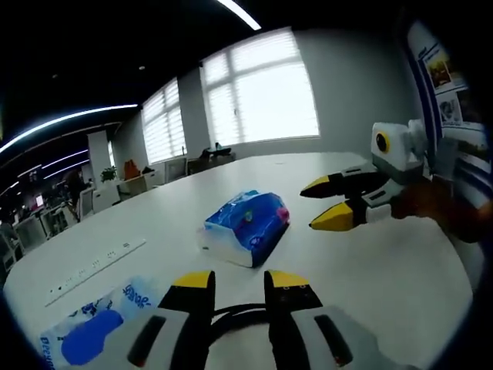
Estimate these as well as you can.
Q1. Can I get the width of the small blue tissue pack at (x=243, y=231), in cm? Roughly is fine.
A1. 10

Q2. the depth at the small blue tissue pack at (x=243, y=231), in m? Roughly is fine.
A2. 0.21

